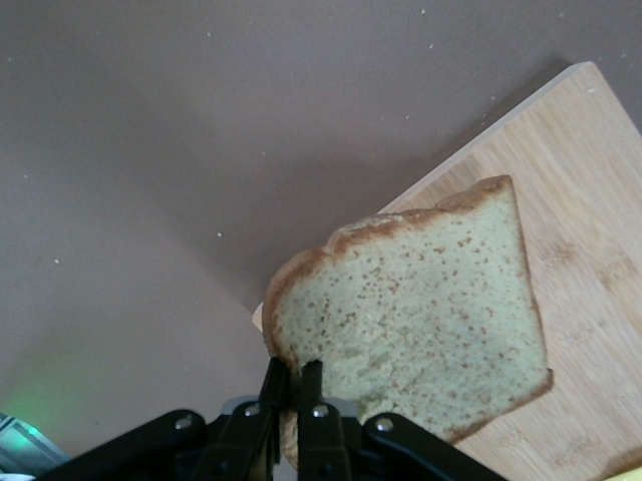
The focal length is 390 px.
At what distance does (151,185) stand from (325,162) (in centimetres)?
11.3

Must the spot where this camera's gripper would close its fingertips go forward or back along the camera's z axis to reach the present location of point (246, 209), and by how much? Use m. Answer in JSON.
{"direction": "forward", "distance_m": 0.082}

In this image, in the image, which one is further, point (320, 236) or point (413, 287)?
point (320, 236)

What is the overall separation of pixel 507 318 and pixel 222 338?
0.634ft

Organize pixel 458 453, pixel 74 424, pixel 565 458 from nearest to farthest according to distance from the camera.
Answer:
pixel 458 453
pixel 565 458
pixel 74 424

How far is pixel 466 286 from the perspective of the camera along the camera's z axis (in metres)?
0.163

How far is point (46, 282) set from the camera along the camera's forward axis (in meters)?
0.281

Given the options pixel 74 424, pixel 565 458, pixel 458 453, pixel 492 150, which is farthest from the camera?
pixel 74 424

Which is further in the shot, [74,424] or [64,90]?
[74,424]

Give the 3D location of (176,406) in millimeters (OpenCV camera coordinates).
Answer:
(-117, 131, 307)

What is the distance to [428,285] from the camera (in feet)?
0.525

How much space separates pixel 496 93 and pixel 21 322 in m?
0.366

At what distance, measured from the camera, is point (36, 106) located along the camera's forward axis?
23.9 cm

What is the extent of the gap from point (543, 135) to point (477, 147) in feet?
0.109

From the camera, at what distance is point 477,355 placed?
0.166 m

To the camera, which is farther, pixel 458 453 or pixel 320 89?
pixel 320 89

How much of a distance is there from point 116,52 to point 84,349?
217mm

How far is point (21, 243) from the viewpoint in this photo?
0.272 meters

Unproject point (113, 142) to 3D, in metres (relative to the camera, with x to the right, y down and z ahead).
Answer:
(-0.131, -0.062, 0.241)

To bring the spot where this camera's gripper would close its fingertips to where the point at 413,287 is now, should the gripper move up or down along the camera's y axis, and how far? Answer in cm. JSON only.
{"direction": "up", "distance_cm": 4.1}

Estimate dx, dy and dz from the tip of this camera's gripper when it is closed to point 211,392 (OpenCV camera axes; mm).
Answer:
(-76, 56, 134)

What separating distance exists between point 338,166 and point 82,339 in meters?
0.236

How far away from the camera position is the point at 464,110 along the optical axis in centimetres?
21.3

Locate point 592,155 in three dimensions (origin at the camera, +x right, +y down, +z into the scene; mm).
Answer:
(141, -45, 201)

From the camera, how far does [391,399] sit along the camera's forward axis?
165 mm

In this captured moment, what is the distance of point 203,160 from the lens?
238 mm

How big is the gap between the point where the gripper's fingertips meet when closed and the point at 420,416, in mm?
56
